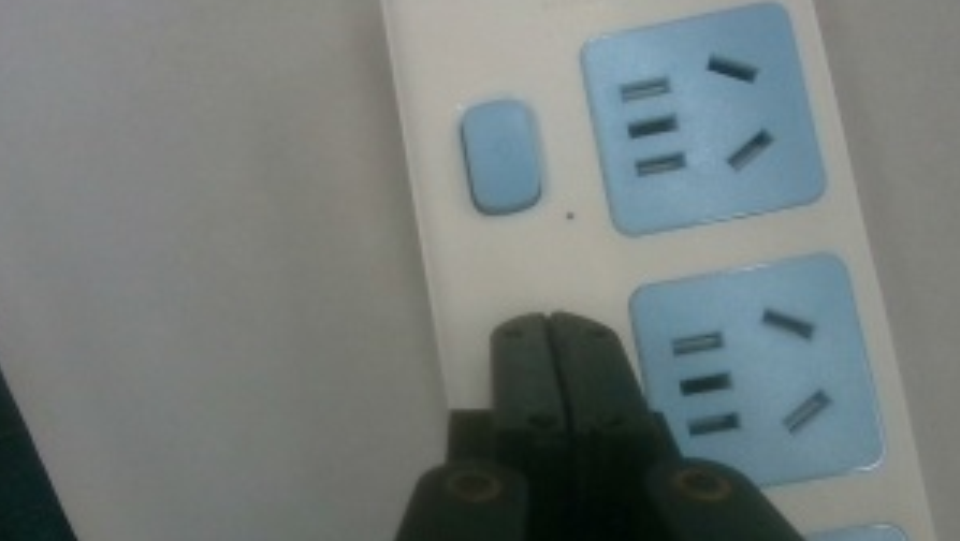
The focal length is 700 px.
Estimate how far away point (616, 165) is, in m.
0.112
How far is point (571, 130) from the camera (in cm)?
11.3
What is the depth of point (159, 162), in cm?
15.0
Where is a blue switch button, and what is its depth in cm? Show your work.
Pixel: (500, 159)
Edge pixels: (493, 101), (509, 209)
Apparent size = sqrt((509 - 493)^2 + (209 - 101)^2) = 109 px
Actual size ≈ 1.8 cm
Depth = focal length * actual size / apparent size = 700 * 1.8 / 109 = 11.6 cm
